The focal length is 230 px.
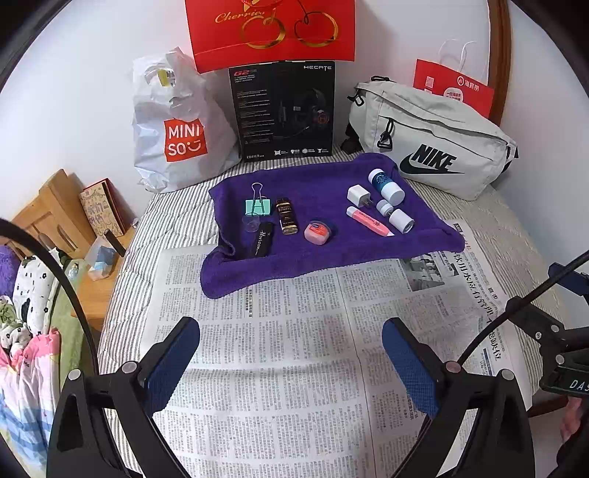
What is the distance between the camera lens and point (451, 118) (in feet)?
1.031

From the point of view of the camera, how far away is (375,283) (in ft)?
0.932

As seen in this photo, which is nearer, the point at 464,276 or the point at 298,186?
the point at 464,276

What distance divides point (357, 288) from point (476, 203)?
0.395 metres

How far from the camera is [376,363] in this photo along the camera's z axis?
0.215 metres

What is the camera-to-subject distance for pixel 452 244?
0.295 meters

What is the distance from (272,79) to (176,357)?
469 mm

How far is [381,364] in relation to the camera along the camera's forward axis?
8.42 inches

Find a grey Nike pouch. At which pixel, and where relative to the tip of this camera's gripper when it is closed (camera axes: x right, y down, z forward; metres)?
(434, 146), offset (0.287, -0.251, 0.215)

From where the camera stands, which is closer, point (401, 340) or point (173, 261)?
point (401, 340)

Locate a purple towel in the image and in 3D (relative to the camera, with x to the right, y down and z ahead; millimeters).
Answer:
(313, 253), at (27, -2, 275)

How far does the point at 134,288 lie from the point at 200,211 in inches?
7.32

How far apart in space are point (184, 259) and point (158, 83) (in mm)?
298

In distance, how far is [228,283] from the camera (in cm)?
28.2

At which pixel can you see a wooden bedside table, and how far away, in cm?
[98,295], 48.6 cm

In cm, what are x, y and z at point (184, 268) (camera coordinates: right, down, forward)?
(-16.0, 2.0, 31.2)

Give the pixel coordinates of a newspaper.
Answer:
(279, 342)

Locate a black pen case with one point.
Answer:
(262,239)

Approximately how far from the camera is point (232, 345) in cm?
24.1

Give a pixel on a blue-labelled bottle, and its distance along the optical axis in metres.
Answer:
(386,185), 0.358 metres

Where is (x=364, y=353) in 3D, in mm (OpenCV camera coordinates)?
(82, 109, 225)

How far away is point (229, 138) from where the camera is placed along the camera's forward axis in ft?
1.409

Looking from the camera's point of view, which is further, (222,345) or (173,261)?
(173,261)
